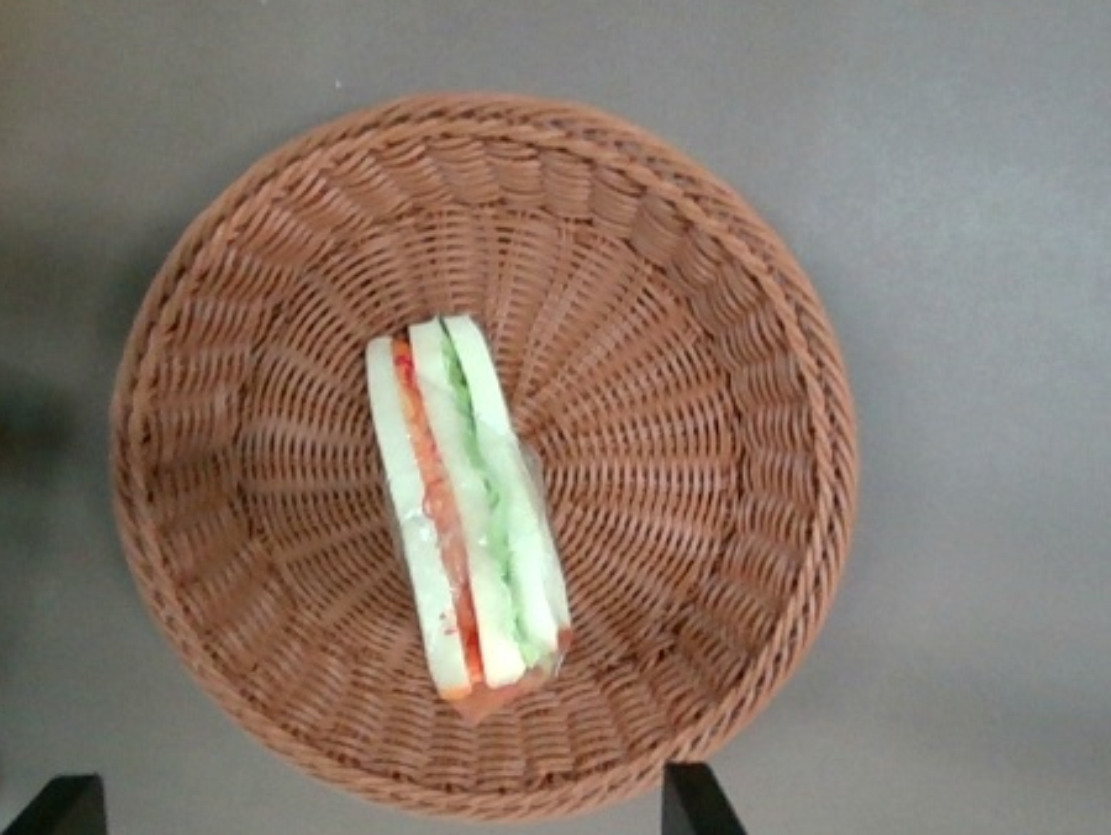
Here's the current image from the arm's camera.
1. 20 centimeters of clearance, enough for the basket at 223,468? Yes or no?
No.
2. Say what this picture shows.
A wrapped sandwich lies in a round brown woven basket on a grey surface, seen from above.
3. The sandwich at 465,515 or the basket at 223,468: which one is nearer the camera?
The sandwich.
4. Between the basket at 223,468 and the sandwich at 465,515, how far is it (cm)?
13.8 centimeters.
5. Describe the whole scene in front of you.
A round brown wicker basket sits on a plain grey surface, with a sandwich in clear wrapping lying inside it. The sandwich has layers of white bread with red-orange and green fillings. The dark tips of your gripper show at the bottom edge of the view.
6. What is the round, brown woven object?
A wicker basket
